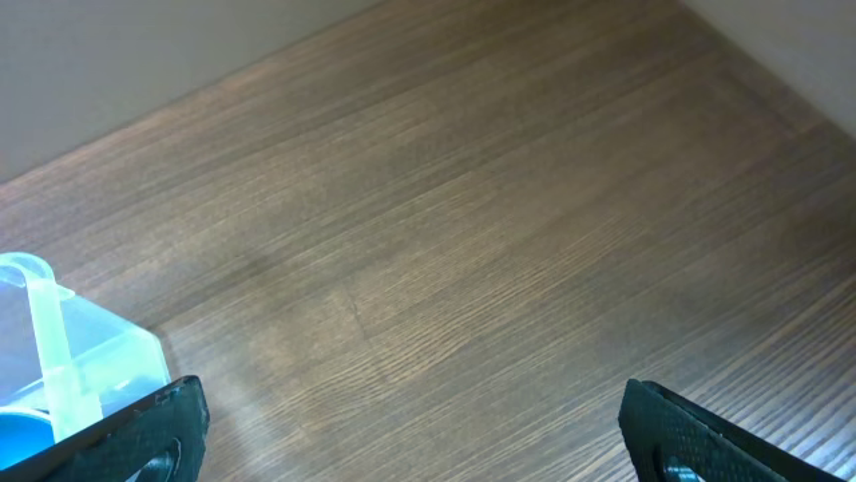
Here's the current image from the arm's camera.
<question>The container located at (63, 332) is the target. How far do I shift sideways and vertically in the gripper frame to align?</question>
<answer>Left by 0.202 meters; down by 0.076 meters.</answer>
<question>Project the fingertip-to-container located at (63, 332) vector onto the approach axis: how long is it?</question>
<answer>0.123 meters.</answer>
